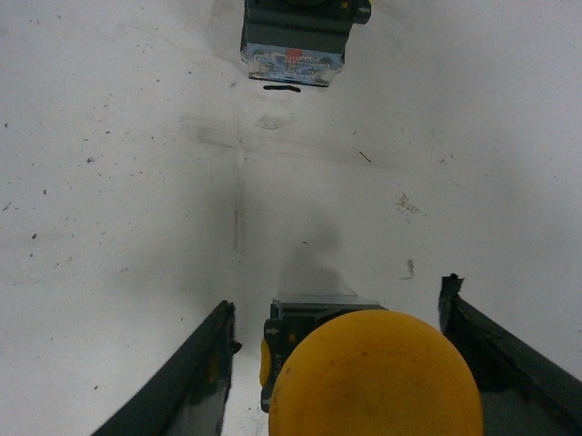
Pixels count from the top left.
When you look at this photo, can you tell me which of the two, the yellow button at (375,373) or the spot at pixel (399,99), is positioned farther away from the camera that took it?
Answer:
The spot at pixel (399,99).
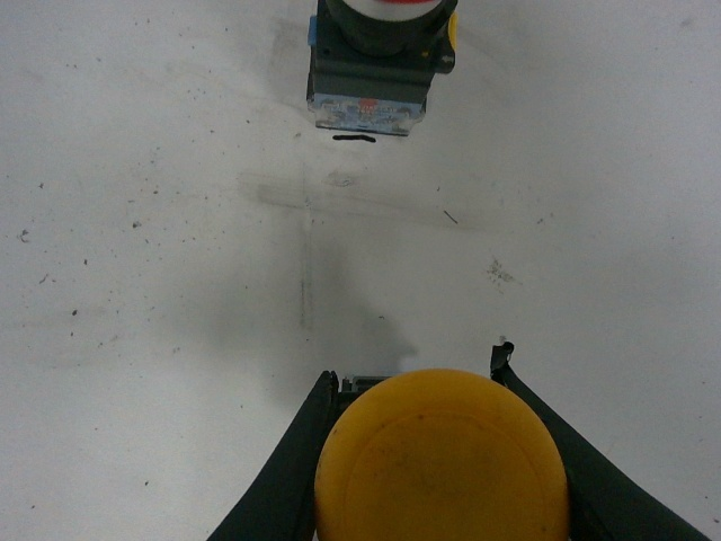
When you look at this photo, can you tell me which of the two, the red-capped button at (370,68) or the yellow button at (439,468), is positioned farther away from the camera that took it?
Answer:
The red-capped button.
